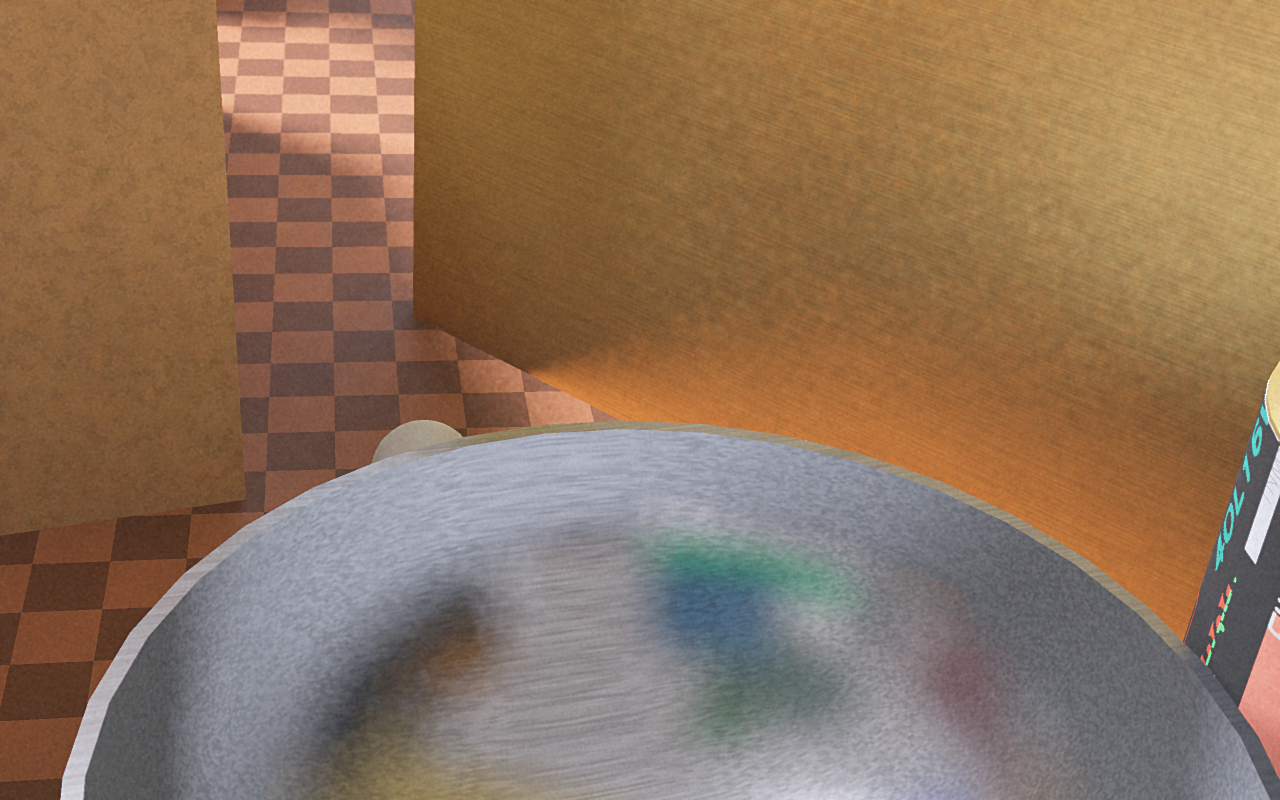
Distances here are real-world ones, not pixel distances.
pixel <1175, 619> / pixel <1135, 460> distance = 3.7 centimeters
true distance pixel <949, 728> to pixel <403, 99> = 36.4 centimeters
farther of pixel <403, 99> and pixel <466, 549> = Pixel <403, 99>
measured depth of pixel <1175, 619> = 35.6 centimeters
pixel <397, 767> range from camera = 30.6 centimeters
